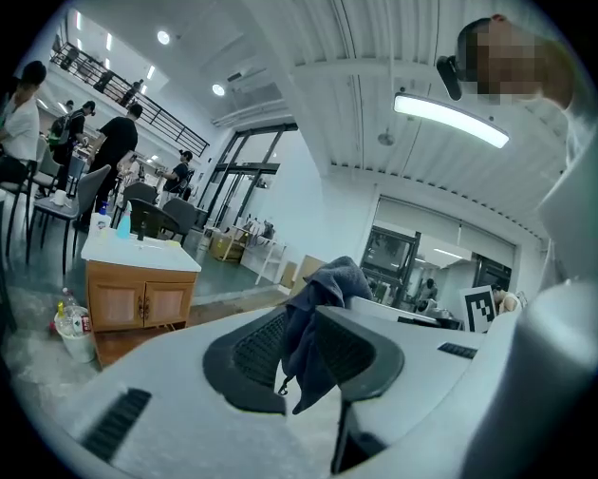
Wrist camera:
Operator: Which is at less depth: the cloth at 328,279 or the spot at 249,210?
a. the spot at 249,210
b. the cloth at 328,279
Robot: b
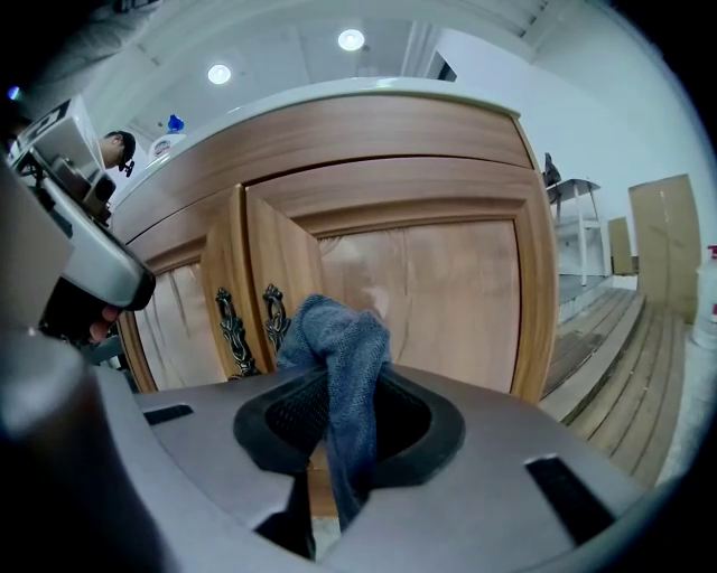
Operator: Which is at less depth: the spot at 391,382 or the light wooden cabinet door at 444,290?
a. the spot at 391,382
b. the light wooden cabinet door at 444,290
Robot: a
